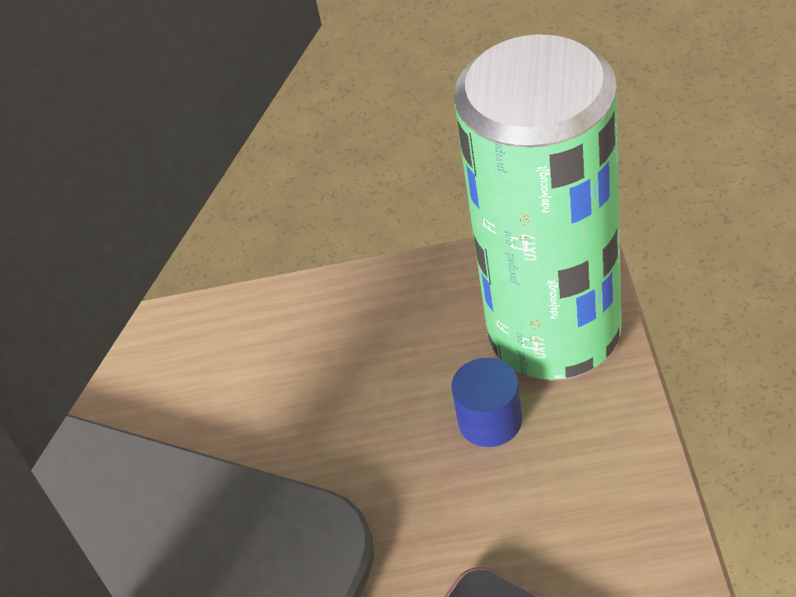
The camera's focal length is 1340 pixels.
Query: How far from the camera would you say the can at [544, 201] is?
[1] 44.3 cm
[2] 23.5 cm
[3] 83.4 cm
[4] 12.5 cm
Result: 1
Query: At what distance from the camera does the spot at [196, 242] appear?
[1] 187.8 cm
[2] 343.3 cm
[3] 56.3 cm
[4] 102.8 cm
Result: 1
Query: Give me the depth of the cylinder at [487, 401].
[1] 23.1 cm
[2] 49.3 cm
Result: 2
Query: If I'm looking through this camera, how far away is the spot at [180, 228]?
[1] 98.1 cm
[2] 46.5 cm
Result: 2
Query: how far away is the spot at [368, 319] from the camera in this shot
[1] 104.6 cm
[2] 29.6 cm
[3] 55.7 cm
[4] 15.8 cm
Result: 3
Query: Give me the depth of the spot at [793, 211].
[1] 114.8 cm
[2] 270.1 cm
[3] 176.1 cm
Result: 3
